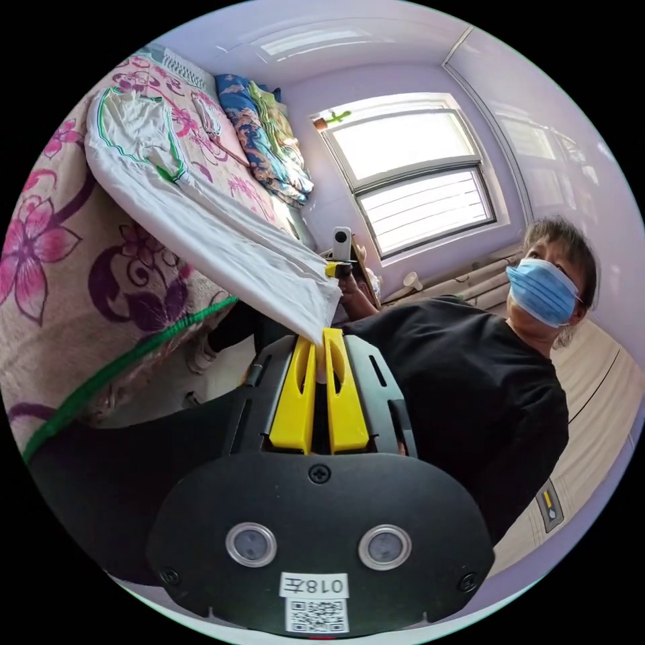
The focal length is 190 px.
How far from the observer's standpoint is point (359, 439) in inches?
2.43

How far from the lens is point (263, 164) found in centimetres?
71.2

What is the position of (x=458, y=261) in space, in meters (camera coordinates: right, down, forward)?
(1.309, -0.672, 1.531)

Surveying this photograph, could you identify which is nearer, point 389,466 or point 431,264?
point 389,466

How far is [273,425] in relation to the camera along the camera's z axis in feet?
0.216

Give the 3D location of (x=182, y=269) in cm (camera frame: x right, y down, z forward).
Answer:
(-23.5, -9.7, 24.7)

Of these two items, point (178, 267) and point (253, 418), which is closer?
point (253, 418)

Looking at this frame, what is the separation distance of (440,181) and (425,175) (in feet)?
0.578

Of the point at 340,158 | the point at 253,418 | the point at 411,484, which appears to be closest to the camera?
the point at 411,484

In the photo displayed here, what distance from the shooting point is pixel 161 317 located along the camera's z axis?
0.212 metres

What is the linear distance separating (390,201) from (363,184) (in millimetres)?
307

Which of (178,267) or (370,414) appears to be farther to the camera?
(178,267)

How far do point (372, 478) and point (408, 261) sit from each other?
185.5cm

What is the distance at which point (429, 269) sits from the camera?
160.8 cm

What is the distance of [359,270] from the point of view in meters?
1.284

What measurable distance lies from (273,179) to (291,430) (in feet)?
3.894

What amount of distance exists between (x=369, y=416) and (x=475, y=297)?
1.975 m

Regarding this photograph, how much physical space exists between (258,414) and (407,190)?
6.694 ft

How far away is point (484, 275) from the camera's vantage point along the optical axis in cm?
141.9

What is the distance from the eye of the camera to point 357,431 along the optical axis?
2.53 inches

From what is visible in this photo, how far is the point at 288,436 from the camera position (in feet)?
0.205

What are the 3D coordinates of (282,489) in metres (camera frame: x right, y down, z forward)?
(-0.012, 0.046, 0.041)

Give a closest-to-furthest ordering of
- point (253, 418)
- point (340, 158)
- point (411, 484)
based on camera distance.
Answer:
point (411, 484)
point (253, 418)
point (340, 158)
